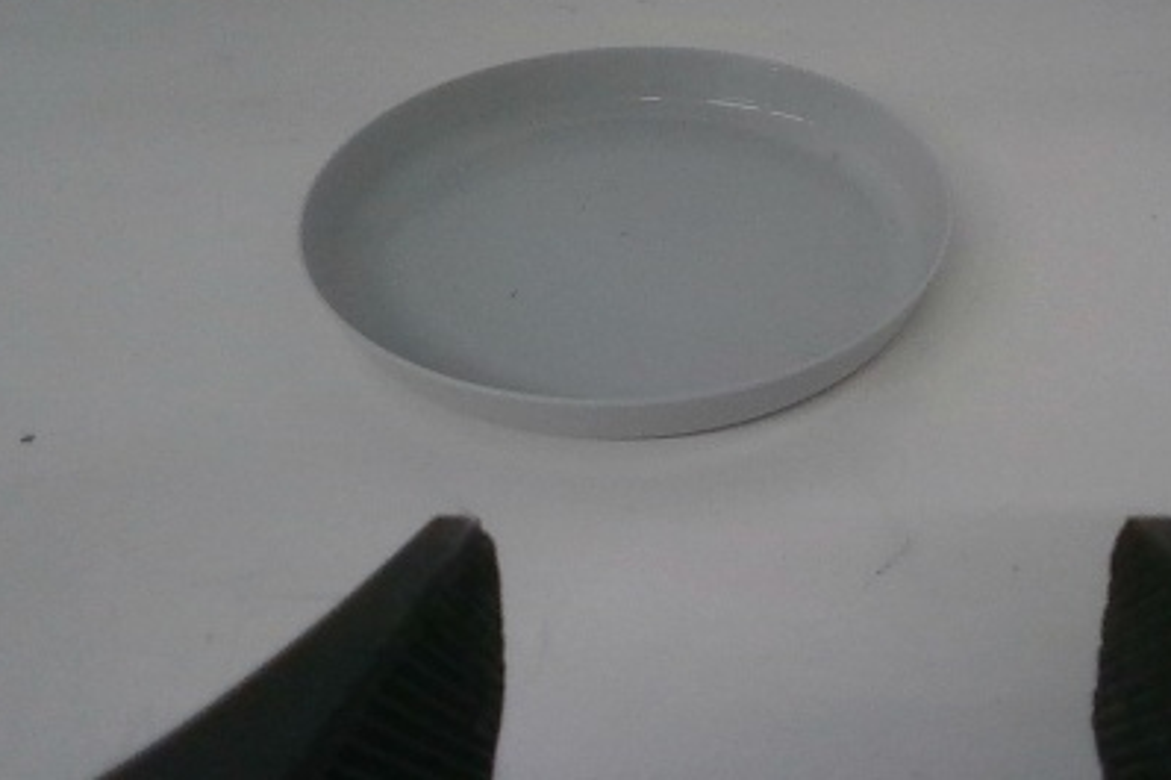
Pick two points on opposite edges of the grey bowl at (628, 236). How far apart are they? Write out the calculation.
True size: about 18.4 cm
Edge pixels: (301, 242), (951, 242)
Size in pixels = 951 - 301 = 650 px
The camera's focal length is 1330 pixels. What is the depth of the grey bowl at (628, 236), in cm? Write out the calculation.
Depth = focal length * true size / size in pixels = 1330 * 18.4 / 650 = 37.6 cm
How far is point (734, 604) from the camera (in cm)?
29.6
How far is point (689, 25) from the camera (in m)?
0.535
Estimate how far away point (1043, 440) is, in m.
0.339
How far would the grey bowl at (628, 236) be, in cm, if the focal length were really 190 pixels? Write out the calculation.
Depth = focal length * true size / size in pixels = 190 * 18.4 / 650 = 5.4 cm
